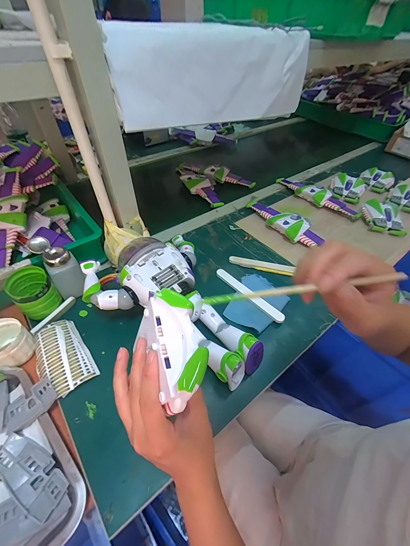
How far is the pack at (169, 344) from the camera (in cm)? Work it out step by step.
Opposite edges: (153, 294), (189, 400)
Physical size across the line of sight ≈ 10.1 cm
Size in pixels = sqrt((189 - 153)^2 + (400 - 294)^2) = 112 px
Focal length ≈ 240 px
Distance from the camera = focal length * physical size / size in pixels = 240 * 10.1 / 112 = 21.6 cm
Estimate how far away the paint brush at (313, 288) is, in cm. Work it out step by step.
Opposite edges: (201, 301), (407, 275)
Physical size across the line of sight ≈ 16.3 cm
Size in pixels = sqrt((407 - 201)^2 + (301 - 275)^2) = 208 px
Distance from the camera = focal length * physical size / size in pixels = 240 * 16.3 / 208 = 18.8 cm
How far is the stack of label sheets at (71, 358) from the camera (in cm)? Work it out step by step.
Opposite edges: (42, 328), (76, 388)
Physical size across the line of sight ≈ 11.4 cm
Size in pixels = sqrt((76 - 42)^2 + (388 - 328)^2) = 69 px
Distance from the camera = focal length * physical size / size in pixels = 240 * 11.4 / 69 = 39.7 cm
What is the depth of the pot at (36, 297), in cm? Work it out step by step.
Opposite edges: (16, 270), (50, 313)
Physical size across the line of sight ≈ 9.9 cm
Size in pixels = sqrt((50 - 16)^2 + (313 - 270)^2) = 55 px
Distance from the camera = focal length * physical size / size in pixels = 240 * 9.9 / 55 = 43.2 cm
